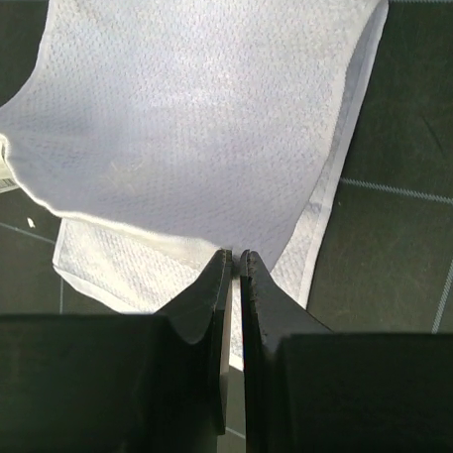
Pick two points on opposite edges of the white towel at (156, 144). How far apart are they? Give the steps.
Real span: about 20.1 cm
Opposite edges: (5, 144), (348, 144)
Span in the image = 348 - 5 = 343 px
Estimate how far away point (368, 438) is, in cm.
2.8
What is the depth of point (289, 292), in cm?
27.1
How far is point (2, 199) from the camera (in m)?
0.395
